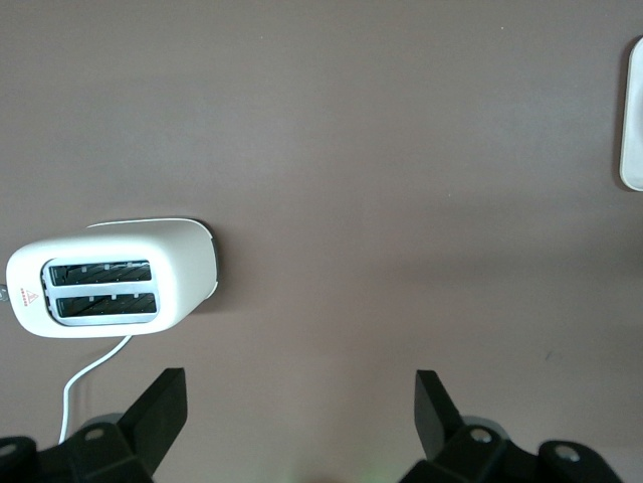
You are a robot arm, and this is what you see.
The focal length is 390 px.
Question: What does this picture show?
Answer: A white two-slot toaster with a white cord sits on a plain greyish-brown surface, with black gripper fingers at the bottom and part of a white object at the right edge.

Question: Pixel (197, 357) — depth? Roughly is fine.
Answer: around 660 millimeters

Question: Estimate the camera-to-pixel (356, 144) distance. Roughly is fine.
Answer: around 584 millimeters

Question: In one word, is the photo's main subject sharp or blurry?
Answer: Sharp

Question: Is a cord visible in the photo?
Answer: Yes, a white cord is visible.

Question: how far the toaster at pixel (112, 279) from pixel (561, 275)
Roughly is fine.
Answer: around 656 millimeters

